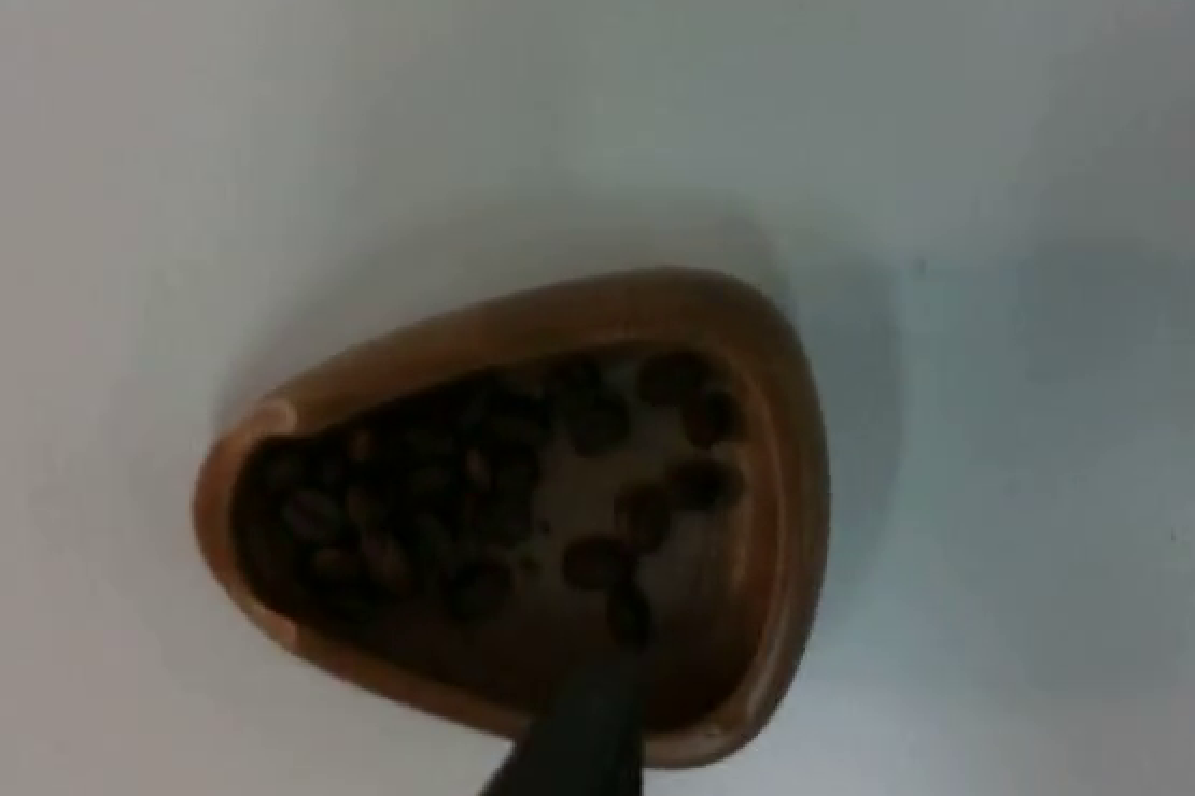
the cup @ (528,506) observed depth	8.5in
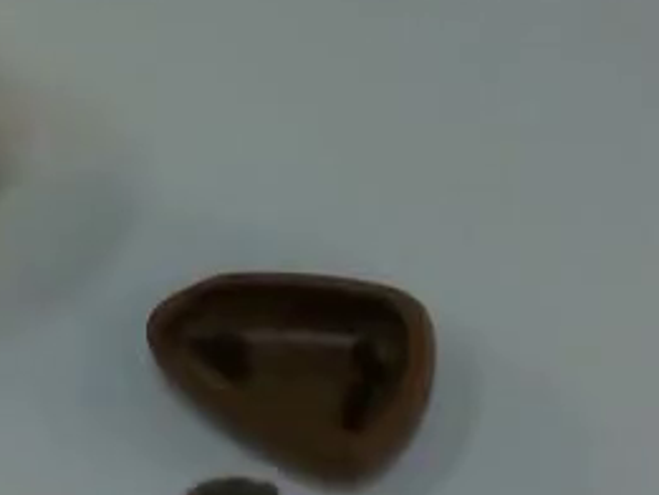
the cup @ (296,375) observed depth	20.3in
